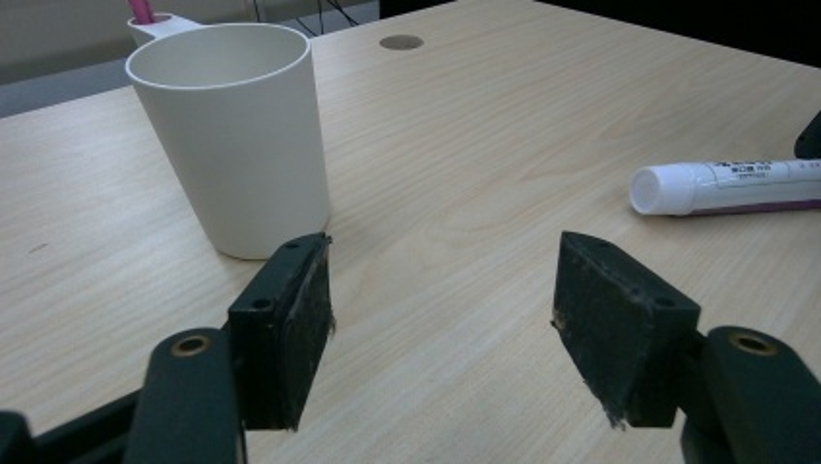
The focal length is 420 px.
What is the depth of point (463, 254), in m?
0.225
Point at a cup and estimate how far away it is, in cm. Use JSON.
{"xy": [241, 186], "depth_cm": 18.6}
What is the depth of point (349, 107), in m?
0.353
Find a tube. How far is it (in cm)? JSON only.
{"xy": [729, 188], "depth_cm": 22.3}
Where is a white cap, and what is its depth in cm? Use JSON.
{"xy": [663, 188], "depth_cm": 22.1}
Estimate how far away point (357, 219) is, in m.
0.246
